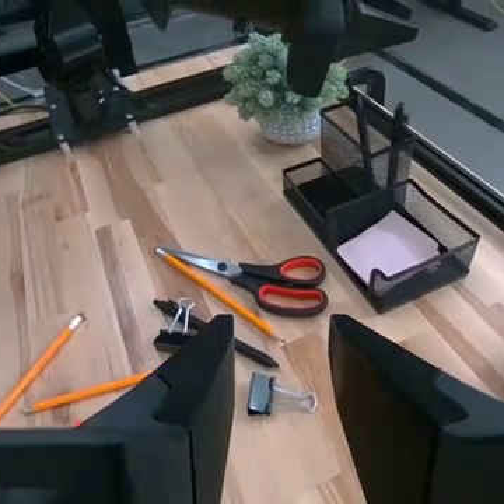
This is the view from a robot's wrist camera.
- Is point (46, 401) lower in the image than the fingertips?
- yes
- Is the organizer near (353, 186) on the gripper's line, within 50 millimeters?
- no
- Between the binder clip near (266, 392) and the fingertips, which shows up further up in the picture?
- the fingertips
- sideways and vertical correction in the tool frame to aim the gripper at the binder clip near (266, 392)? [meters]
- right 0.007 meters; down 0.181 meters
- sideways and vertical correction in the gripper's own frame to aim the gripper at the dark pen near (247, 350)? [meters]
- left 0.009 meters; down 0.166 meters
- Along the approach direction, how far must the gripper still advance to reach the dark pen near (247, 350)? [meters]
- 0.251 meters
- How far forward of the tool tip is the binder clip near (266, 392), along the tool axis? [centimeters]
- 21.1 centimeters
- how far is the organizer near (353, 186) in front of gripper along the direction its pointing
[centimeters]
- 39.6 centimeters
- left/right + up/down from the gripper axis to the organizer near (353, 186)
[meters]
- right 0.107 meters; down 0.051 meters
